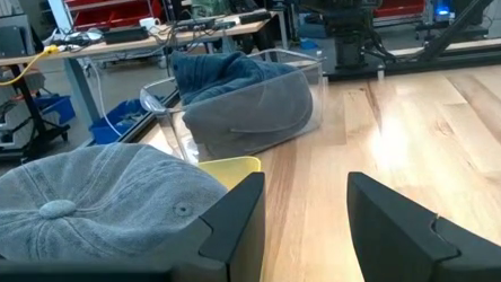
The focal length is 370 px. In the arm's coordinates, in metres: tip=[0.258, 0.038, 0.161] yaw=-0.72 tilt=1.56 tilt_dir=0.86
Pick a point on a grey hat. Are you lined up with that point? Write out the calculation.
Grey hat: at (93, 203)
Spot straight below the gripper: below the image
Gap right in the image ≈ -0.124 m
Gap up in the image ≈ 0.087 m
Image right, in the arm's axes = (cos(yaw), sin(yaw)) = (cos(-0.72), sin(-0.72)) = (0.752, -0.659)
Image up, in the arm's axes = (-sin(yaw), cos(yaw)) = (0.659, 0.752)
Move = gap right × image right + gap up × image up = -0.124 × (0.752, -0.659) + 0.087 × (0.659, 0.752) = (-0.036, 0.147) m
Target = tip + move = (0.258, 0.038) + (-0.036, 0.147) = (0.222, 0.185) m
Distance to move = √((-0.036)² + 0.147²) = 0.151 m
Lined up (within 0.02 m)? 0.151 ≥ 0.02, so no
